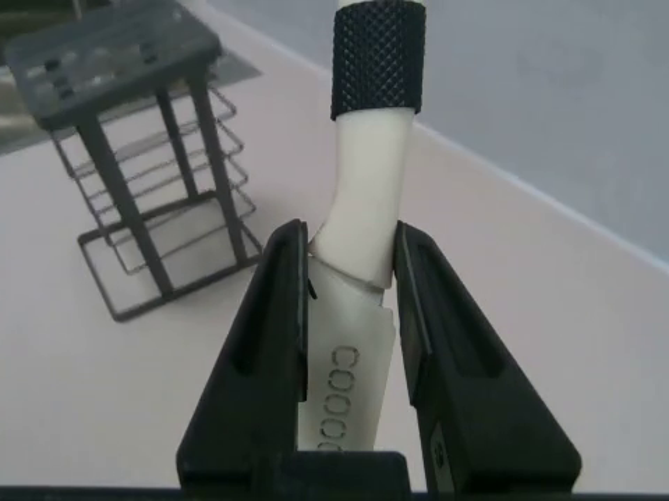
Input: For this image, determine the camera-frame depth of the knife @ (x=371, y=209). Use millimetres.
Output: 127 millimeters
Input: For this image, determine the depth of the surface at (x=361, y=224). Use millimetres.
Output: 128 millimeters
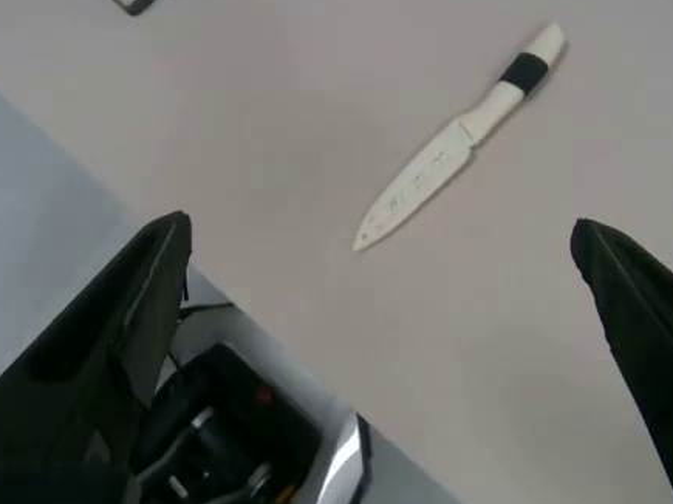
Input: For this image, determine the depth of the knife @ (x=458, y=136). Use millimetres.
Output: 344 millimeters
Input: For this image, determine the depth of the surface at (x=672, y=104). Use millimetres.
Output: 327 millimeters
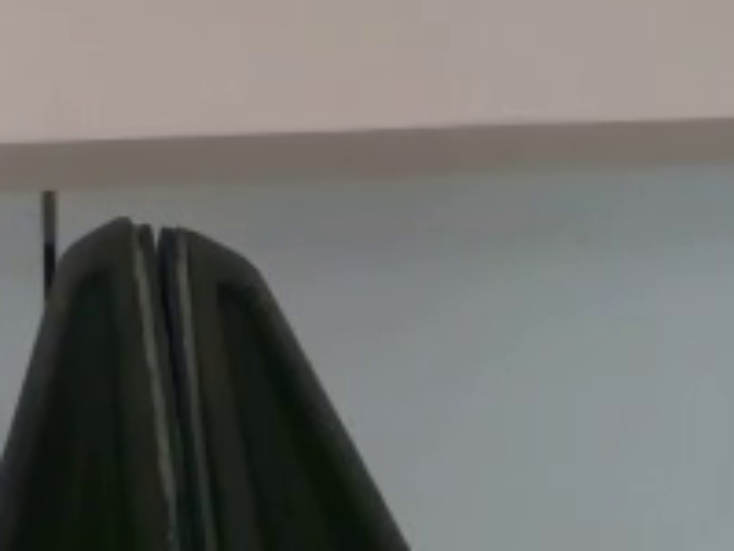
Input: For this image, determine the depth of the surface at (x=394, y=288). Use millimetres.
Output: 381 millimeters
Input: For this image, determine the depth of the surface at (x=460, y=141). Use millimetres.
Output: 326 millimeters
